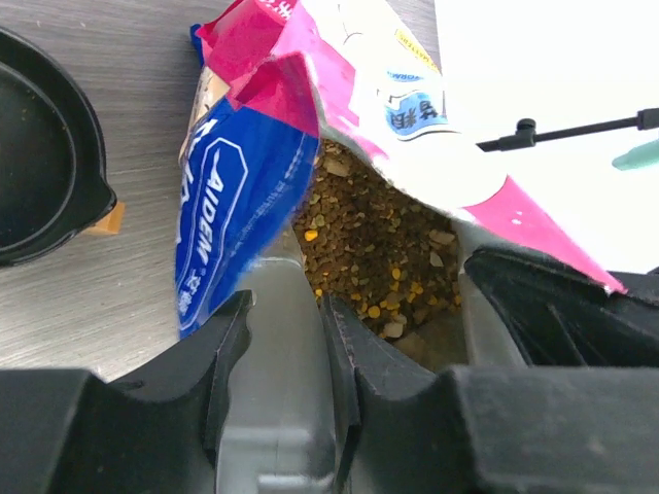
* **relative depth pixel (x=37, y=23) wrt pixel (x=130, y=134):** -2 inches
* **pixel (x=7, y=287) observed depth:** 10 inches
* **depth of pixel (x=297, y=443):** 3 inches
